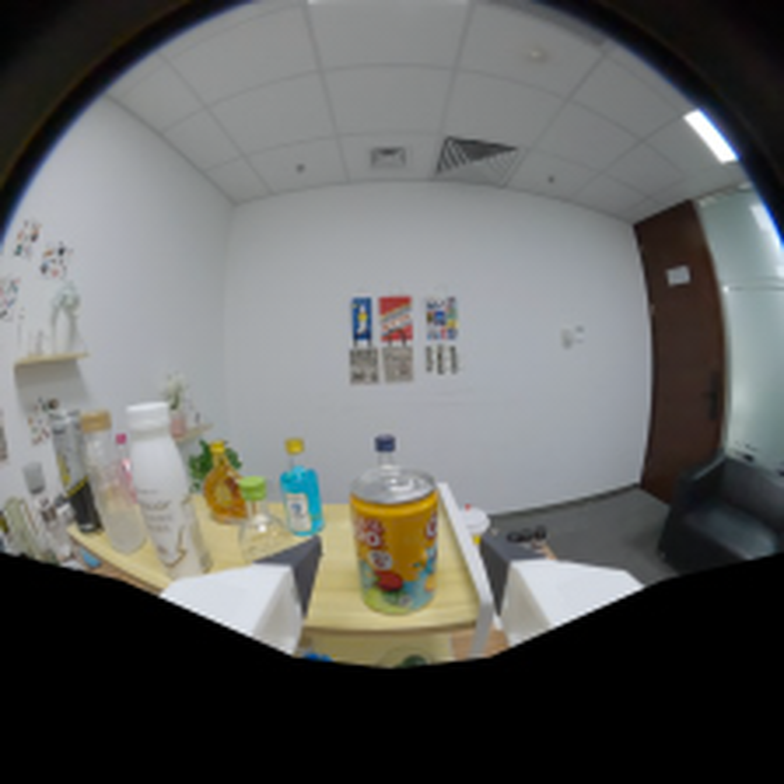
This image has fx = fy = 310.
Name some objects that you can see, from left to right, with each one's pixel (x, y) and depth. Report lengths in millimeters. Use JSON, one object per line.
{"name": "white bottle", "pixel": [159, 474], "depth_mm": 169}
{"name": "green potted plant", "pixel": [201, 463], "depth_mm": 1277}
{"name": "amber glass bottle", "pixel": [222, 495], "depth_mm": 282}
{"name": "clear bottle green cap", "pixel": [253, 488], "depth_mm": 172}
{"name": "blue liquid bottle", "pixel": [302, 509], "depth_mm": 270}
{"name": "yellow beverage can", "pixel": [393, 509], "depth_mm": 158}

